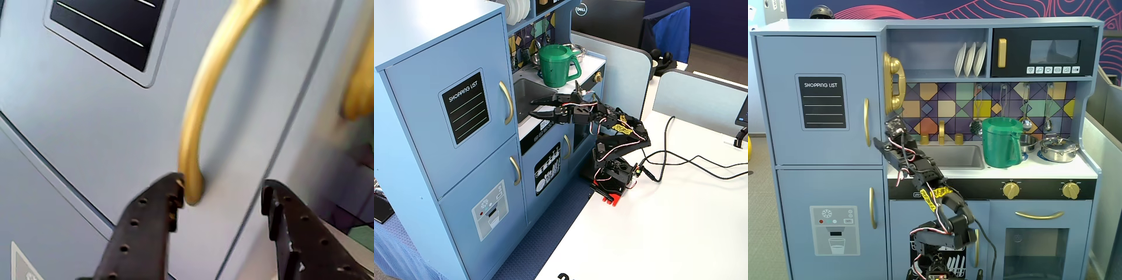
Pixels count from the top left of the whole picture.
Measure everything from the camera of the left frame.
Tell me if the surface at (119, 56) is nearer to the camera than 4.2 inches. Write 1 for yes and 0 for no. 0
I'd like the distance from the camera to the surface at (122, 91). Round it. 26 centimeters
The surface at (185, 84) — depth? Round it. 22 centimeters
